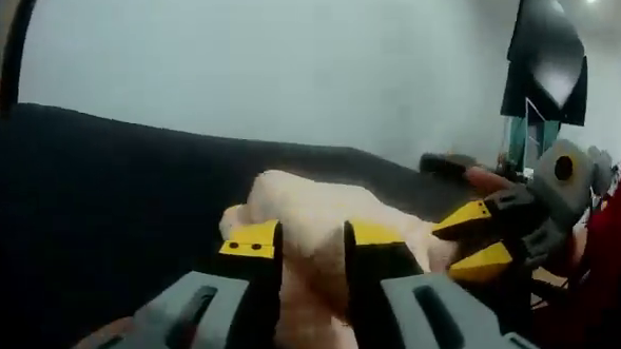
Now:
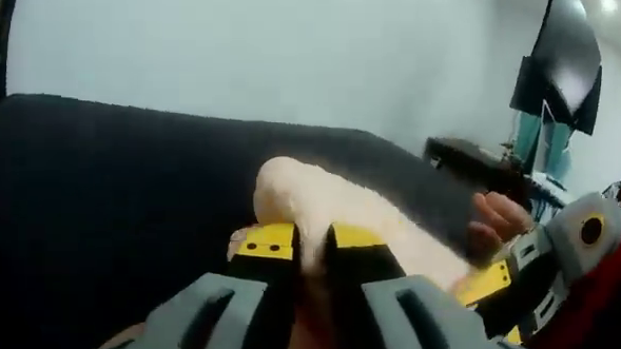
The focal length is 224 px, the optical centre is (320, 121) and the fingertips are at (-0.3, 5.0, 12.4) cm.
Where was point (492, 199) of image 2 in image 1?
[476, 173]
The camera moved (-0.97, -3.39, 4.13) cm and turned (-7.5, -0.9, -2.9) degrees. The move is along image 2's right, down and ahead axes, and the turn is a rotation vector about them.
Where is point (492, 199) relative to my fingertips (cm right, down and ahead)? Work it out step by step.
In image 1: (476, 173)
Lens distortion: too large to triangulate
Estimated depth ≈ 14.8 cm
Right of the camera ≈ 15.6 cm
Down from the camera ≈ 7.1 cm
Offset = (right, down, depth) - fingertips = (15.6, 7.1, 14.8) - (-0.3, 5.0, 12.4) = (15.9, 2.1, 2.4) cm
Between the fingers? no
